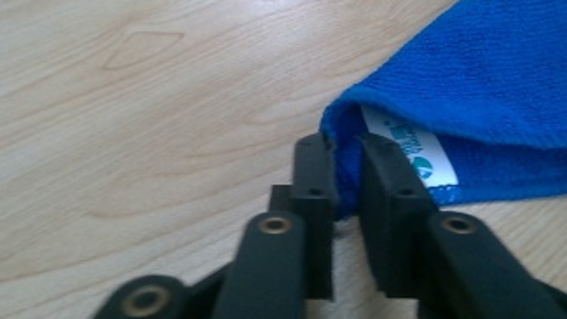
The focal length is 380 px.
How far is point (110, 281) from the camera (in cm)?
9.8
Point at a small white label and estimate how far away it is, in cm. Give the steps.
Pixel: (419, 145)
Edge pixels: (378, 110), (454, 184)
Size in the image = sqrt((454 - 378)^2 + (184 - 110)^2) = 106 px
Physical size ≈ 2.8 cm
Depth = focal length * physical size / size in the image = 380 * 2.8 / 106 = 10.0 cm
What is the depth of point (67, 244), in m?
0.103
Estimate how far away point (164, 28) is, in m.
0.147
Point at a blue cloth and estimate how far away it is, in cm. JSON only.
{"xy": [532, 75], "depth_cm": 11.2}
